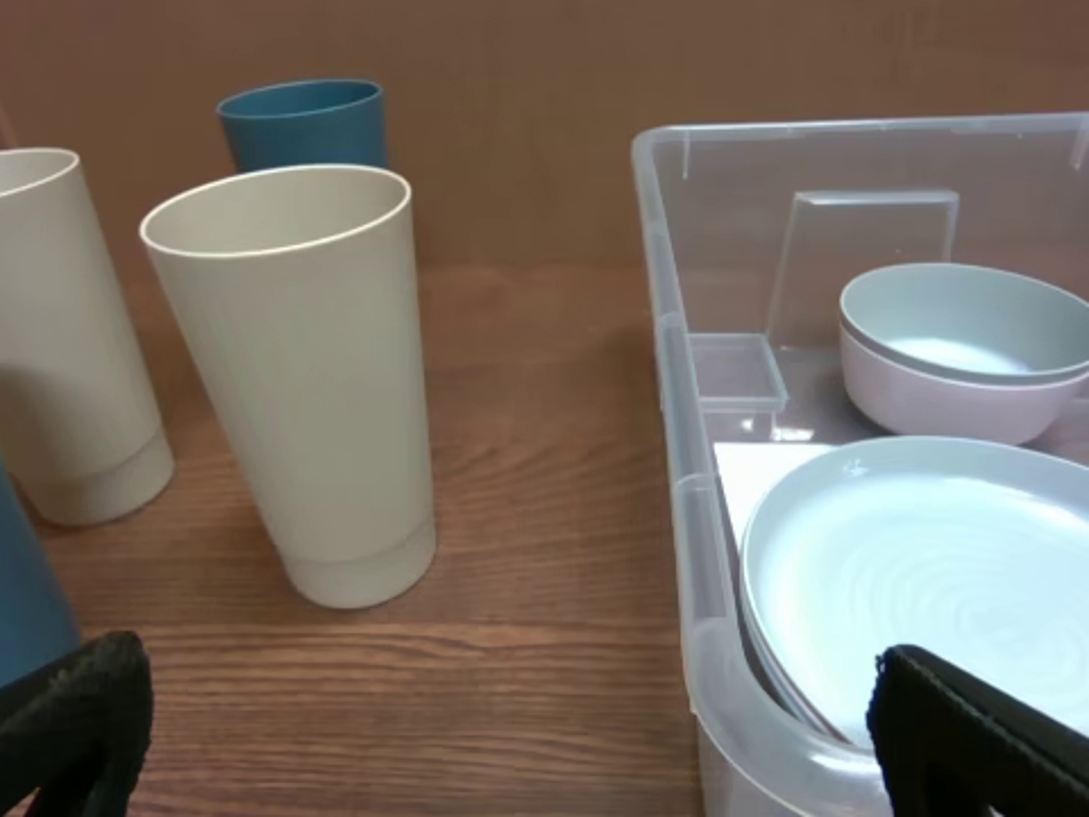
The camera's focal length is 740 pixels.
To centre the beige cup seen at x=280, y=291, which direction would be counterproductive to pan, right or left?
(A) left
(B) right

B

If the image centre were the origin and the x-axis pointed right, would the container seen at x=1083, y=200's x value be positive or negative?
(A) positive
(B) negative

A

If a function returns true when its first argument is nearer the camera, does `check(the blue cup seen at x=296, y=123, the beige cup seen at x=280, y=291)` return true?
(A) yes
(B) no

B

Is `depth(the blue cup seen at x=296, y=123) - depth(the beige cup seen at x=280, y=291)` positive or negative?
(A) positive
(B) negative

A

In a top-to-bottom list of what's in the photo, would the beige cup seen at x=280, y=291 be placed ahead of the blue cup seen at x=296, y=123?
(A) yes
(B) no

B

